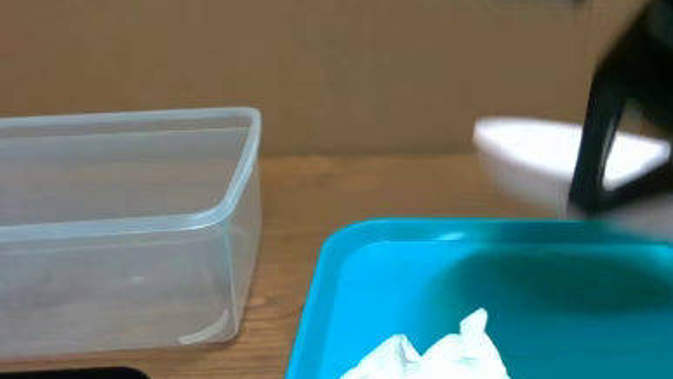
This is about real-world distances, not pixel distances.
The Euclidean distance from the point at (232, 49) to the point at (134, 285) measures 33.6 centimeters.
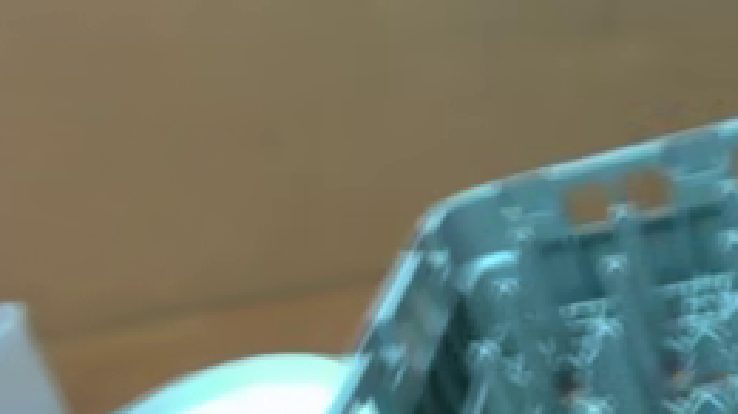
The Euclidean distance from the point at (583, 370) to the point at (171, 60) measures 43.4 centimeters.
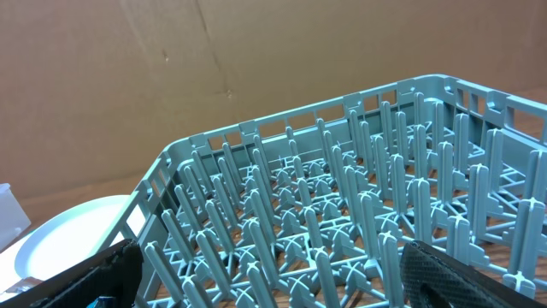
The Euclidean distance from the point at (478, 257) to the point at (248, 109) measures 47.7 centimeters.
